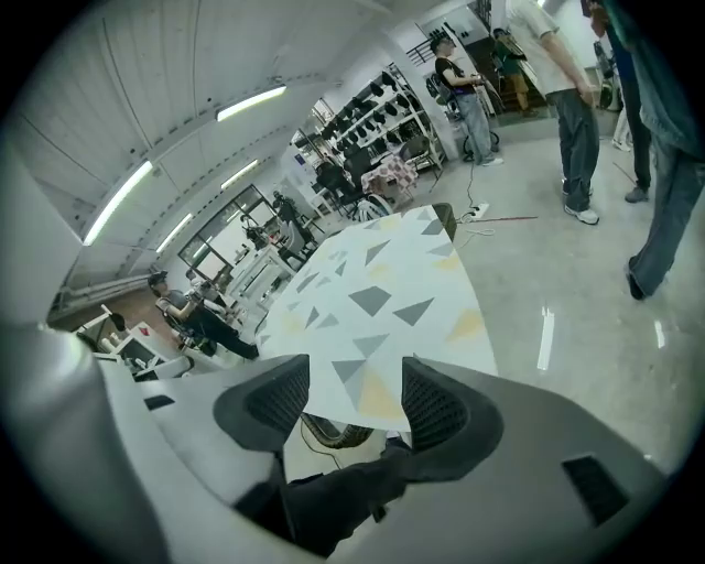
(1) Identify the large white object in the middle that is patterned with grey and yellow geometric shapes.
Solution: It is a table surface that looks to be covered with a patterned tablecloth.
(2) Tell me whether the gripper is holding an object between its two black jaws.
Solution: No, nothing is held.
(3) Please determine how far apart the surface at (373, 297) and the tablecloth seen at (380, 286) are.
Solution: ~0.03 m
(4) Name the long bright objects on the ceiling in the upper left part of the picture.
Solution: Ceiling tube lights
